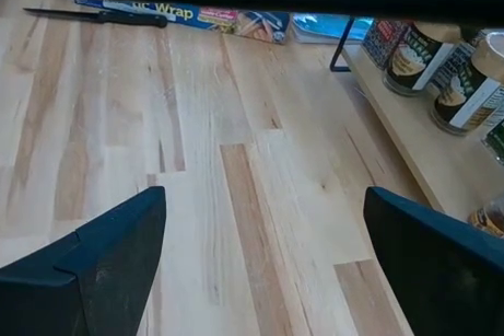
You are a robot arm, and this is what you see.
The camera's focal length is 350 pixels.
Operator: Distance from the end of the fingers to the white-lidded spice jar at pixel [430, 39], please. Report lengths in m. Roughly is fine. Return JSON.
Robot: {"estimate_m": 0.39}
